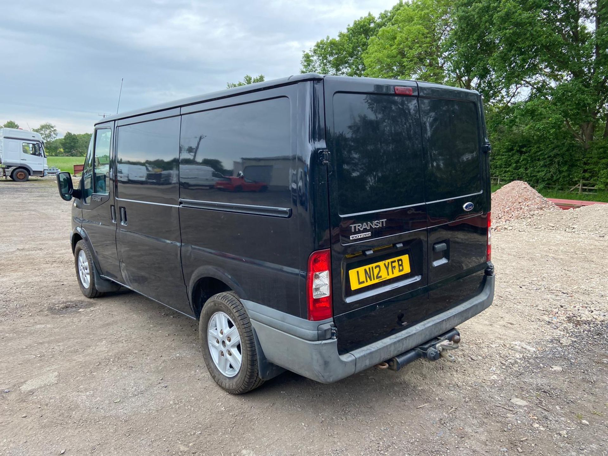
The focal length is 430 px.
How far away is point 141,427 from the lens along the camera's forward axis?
2920mm

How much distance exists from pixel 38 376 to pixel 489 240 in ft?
13.3

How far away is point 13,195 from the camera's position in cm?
2091

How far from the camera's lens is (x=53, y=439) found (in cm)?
282

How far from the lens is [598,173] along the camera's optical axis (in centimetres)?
2016

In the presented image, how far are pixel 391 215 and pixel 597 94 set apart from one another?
819 inches

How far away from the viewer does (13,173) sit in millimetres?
29312

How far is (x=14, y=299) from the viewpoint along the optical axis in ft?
18.3

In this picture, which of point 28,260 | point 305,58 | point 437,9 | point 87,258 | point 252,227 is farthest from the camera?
point 305,58

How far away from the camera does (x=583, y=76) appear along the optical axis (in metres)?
18.6

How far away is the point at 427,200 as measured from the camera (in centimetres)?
310

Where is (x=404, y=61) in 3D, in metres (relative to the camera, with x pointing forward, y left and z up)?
(24.83, -5.84, 9.66)

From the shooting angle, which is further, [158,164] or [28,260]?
[28,260]

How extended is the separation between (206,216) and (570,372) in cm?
326

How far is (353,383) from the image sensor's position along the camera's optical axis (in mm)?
3441

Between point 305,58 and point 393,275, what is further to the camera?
point 305,58

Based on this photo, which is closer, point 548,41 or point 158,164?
point 158,164

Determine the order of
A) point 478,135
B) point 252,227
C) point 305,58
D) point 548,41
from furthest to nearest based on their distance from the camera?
point 305,58, point 548,41, point 478,135, point 252,227

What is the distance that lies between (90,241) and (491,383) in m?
4.64

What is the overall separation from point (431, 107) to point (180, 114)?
202 cm

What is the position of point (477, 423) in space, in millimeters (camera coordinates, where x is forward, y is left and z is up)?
(2900, -1173, -1321)

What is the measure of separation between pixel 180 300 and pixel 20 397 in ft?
4.51

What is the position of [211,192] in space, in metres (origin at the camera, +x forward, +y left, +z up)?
(3.22, 0.69, 0.27)
